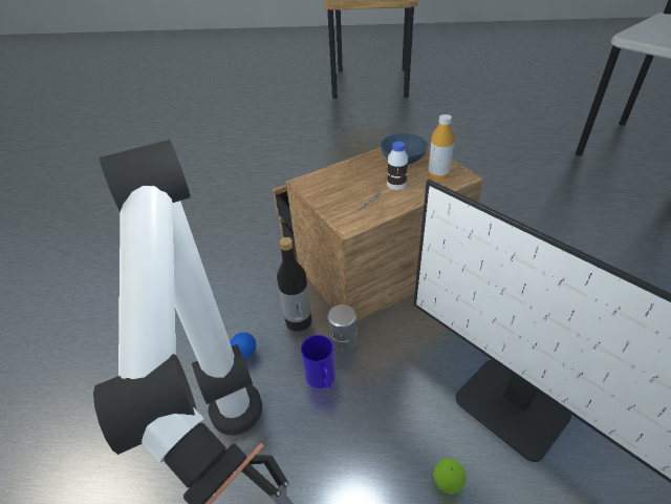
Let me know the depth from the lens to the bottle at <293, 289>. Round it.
around 1.14 m
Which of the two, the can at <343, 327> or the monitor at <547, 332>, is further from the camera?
the can
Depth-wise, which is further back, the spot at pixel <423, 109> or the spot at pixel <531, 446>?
the spot at pixel <423, 109>
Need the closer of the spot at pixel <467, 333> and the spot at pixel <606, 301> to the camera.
the spot at pixel <606, 301>
